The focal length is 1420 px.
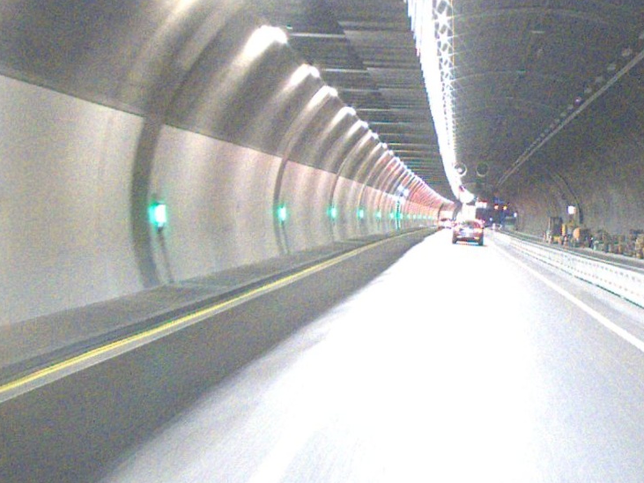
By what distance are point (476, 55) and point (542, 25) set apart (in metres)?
11.2

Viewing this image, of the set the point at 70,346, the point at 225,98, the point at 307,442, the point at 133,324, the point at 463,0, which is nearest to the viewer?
the point at 307,442

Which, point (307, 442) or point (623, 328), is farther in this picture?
point (623, 328)

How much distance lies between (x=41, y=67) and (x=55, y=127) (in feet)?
5.47

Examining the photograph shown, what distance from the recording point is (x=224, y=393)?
12429 millimetres

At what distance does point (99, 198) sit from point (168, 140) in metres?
4.87

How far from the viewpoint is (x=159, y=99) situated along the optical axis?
2655 centimetres

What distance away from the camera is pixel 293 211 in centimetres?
5203

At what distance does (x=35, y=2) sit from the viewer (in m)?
18.0

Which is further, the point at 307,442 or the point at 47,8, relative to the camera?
the point at 47,8

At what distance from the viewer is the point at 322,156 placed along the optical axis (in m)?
57.2

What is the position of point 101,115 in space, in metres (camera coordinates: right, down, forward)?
(-3.47, -1.92, 23.24)

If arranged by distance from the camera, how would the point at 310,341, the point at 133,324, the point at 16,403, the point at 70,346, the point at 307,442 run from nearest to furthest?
the point at 307,442 < the point at 16,403 < the point at 70,346 < the point at 310,341 < the point at 133,324

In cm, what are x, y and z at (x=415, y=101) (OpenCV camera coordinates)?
(329, -473, 5043)

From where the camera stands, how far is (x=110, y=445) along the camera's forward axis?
385 inches

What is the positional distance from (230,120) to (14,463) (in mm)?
25497

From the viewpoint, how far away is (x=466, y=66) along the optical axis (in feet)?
205

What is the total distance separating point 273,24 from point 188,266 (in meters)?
5.22

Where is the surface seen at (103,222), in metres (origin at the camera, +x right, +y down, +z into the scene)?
(-3.58, -0.30, 24.16)

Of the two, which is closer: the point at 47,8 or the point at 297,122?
the point at 47,8

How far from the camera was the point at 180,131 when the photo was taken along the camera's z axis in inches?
1153

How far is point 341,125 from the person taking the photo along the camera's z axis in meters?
56.3

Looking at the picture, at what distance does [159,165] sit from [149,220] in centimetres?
130
